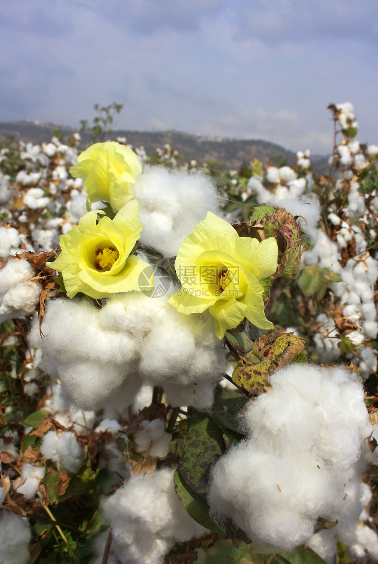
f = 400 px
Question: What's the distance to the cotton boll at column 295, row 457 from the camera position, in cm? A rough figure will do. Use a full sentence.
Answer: From the viewpoint of this photo, the cotton boll at column 295, row 457 is 23 cm away.

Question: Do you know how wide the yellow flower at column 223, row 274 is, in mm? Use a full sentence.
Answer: Measured across, the yellow flower at column 223, row 274 comes to 66 mm.

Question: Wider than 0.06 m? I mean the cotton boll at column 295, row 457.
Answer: yes

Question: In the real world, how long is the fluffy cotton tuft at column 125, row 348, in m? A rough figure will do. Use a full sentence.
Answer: At its longest, the fluffy cotton tuft at column 125, row 348 measures roughly 0.12 m.

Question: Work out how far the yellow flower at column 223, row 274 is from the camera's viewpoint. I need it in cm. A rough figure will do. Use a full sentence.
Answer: The distance from the camera to the yellow flower at column 223, row 274 is 24 cm.

